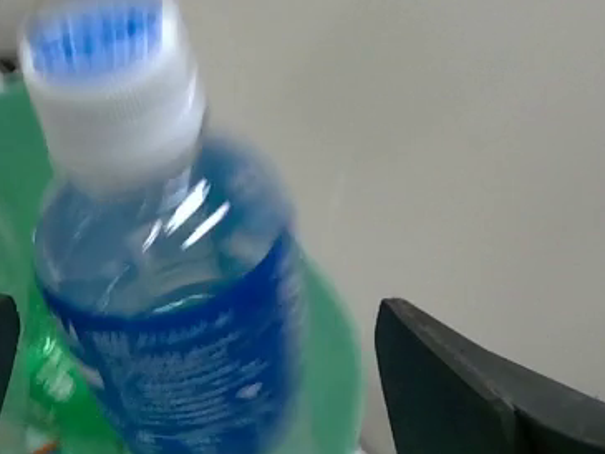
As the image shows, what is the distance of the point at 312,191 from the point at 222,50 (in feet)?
0.493

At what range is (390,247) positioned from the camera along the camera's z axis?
23.75 inches

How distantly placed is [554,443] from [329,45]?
1.643 ft

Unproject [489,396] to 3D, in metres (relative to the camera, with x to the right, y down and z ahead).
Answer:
(0.025, 0.023, 0.091)

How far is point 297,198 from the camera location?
615mm

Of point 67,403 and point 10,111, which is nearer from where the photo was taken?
point 10,111

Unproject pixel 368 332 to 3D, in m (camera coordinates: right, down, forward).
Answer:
(0.064, 0.104, 0.653)

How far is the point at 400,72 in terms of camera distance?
532 mm

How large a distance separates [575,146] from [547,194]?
0.142 ft

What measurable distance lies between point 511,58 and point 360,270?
0.229 meters

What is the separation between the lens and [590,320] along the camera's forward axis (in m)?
0.564

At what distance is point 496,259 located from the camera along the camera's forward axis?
571 millimetres

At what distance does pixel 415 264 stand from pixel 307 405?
311 millimetres

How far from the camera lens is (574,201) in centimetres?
52.6

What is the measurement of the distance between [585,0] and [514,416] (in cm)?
45.2

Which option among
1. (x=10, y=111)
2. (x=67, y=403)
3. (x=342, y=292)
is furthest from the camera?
(x=342, y=292)

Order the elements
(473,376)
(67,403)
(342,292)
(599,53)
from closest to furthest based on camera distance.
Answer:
(473,376), (67,403), (599,53), (342,292)

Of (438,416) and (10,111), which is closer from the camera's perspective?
(438,416)

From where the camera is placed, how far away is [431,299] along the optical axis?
2.006ft

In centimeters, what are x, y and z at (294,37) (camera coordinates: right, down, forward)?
(-0.8, -15.9, 55.1)

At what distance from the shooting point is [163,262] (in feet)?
0.543

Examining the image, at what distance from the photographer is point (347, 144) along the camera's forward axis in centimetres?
57.6

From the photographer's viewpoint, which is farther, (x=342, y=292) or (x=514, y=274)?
(x=342, y=292)
